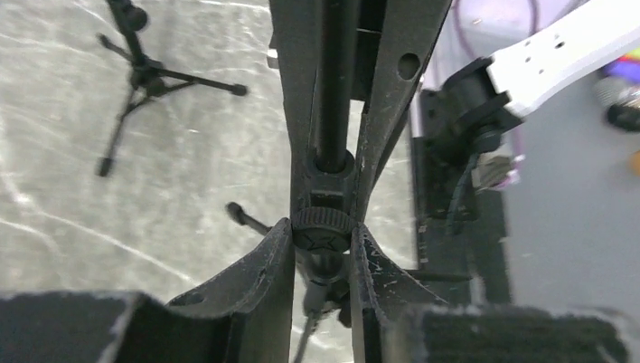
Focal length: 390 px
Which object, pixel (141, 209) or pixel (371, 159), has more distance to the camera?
That would be pixel (141, 209).
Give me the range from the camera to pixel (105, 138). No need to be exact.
It's about 467mm away.
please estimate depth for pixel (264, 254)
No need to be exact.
It's about 107mm away.
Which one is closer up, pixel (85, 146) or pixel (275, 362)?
It looks like pixel (275, 362) is nearer.
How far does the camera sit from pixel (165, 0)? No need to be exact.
I'd say 570mm.
